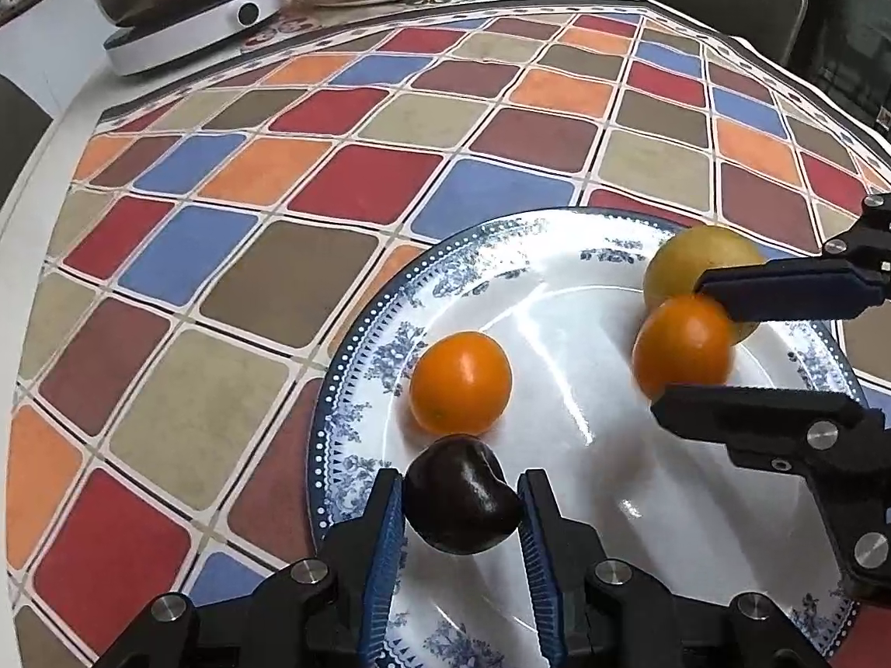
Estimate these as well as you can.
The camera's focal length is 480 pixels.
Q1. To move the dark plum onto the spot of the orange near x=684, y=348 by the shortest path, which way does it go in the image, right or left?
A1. Right.

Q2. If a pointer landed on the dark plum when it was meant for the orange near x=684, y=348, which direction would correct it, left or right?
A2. Right.

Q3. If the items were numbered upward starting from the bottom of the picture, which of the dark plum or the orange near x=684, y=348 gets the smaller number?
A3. The dark plum.

